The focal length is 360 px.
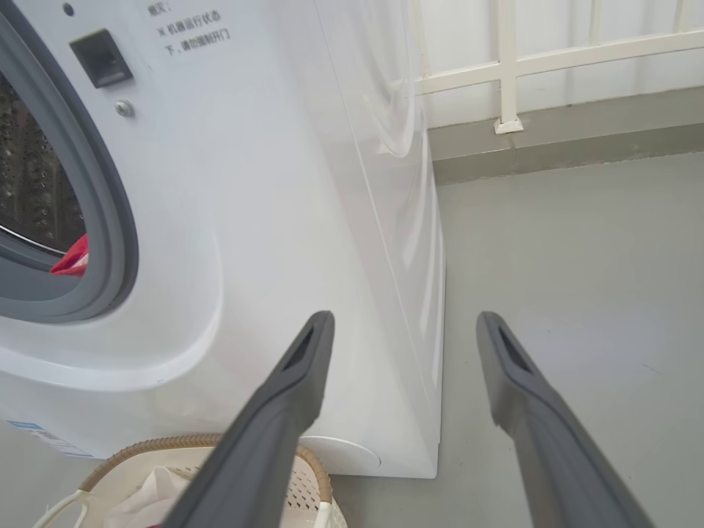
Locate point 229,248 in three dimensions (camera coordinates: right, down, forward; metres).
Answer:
(-0.067, -0.009, 0.204)

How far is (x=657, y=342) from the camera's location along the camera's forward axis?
1.423ft

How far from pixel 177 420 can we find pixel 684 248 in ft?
2.540

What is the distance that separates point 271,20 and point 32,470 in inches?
31.68

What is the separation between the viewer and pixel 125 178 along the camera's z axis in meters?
0.213

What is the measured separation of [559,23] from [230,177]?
96.4 centimetres

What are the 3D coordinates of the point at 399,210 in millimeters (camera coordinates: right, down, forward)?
(37, -43, 280)

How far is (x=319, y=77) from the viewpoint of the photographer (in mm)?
155

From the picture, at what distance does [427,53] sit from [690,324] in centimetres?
77.4

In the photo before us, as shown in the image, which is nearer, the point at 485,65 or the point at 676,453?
the point at 676,453

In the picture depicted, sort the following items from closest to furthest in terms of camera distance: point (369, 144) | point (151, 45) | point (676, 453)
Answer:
point (151, 45)
point (369, 144)
point (676, 453)

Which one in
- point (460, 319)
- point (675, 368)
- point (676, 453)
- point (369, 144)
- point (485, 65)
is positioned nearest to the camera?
point (369, 144)

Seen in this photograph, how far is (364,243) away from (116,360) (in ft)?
0.982

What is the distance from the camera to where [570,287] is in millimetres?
551

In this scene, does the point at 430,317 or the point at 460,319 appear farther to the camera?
the point at 460,319

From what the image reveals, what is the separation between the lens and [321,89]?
0.512ft

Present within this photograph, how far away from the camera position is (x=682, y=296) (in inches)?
18.52

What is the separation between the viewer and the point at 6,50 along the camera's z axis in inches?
6.87

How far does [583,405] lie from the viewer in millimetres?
406

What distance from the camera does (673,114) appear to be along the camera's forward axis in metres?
0.756

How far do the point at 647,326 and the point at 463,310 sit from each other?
0.262 meters

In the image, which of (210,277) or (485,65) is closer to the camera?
(210,277)

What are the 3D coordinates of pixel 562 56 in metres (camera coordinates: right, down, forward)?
(0.471, -0.472, 0.747)
